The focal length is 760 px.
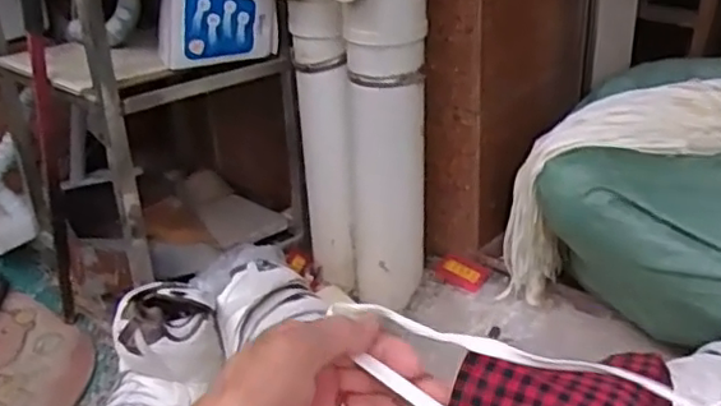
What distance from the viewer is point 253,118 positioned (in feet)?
4.87

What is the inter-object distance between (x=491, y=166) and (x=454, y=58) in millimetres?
178

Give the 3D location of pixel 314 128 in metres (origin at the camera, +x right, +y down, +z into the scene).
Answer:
(-0.072, -0.116, 1.190)

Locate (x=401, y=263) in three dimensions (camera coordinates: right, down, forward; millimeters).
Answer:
(65, 96, 1184)

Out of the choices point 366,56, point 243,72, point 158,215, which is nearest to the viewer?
point 366,56

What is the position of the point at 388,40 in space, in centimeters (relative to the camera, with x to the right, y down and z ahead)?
(3.7, -21.5, 100.6)

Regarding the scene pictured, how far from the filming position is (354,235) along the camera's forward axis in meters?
1.22

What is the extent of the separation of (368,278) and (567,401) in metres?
0.86

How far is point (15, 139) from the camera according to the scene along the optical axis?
137.8cm

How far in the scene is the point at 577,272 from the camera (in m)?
1.07

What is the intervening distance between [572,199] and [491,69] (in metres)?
0.27

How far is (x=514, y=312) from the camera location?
1132 millimetres

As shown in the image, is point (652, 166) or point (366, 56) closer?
point (652, 166)

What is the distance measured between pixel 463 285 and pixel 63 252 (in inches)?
26.14

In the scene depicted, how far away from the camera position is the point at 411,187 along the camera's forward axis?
114.1 centimetres

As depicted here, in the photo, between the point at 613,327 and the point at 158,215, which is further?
the point at 158,215

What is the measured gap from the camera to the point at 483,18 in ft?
3.46

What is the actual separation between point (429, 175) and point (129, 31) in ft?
1.79

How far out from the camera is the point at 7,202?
55.72 inches

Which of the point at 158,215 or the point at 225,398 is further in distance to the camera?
the point at 158,215

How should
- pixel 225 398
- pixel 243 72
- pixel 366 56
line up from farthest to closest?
pixel 243 72
pixel 366 56
pixel 225 398

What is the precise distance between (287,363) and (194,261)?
0.91 metres

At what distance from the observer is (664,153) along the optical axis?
0.98m
